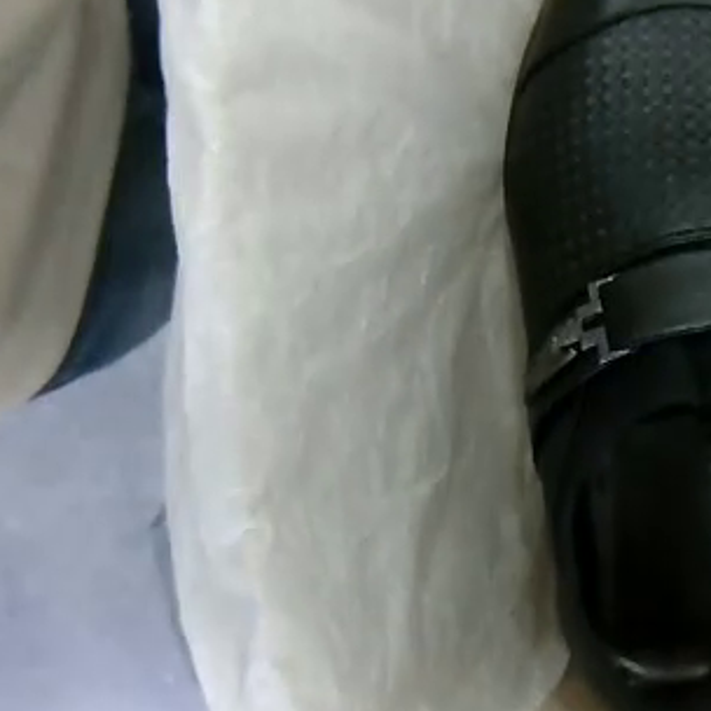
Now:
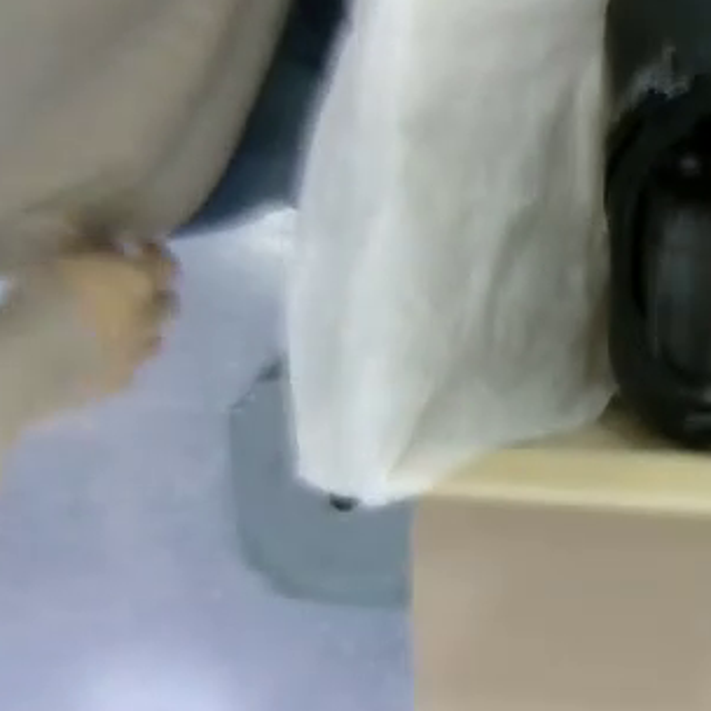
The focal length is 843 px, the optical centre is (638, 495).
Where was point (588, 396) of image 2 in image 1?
[541, 660]
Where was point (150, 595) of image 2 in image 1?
[98, 679]
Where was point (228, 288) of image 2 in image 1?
[128, 360]
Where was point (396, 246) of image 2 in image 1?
[287, 639]
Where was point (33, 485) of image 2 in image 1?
out of view
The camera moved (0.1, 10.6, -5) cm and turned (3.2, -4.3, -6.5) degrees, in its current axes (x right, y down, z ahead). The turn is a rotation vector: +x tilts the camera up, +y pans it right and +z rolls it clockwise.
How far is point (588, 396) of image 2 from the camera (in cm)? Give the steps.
Match in image 1: (541, 660)
Lens distortion: small
With the camera's turn undone = (541, 660) rotated by (-3.2, 4.3, 6.5) degrees = (583, 700)
Disparity in y = 700 - 396 = 304 px
Pixels from centre = 700 - 495 = 205 px
Depth = (focal length × move down - pixels from centre × move ahead) / disparity = (843 × 10.6 - 205 × (-5)) / 304 = (8935.8 - (-1025)) / 304 = 9960.8 / 304 = 32.8 cm
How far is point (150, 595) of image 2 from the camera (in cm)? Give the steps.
Match in image 1: (98, 679)
Lens distortion: too large to triangulate
Estimated depth ≈ 130.0 cm
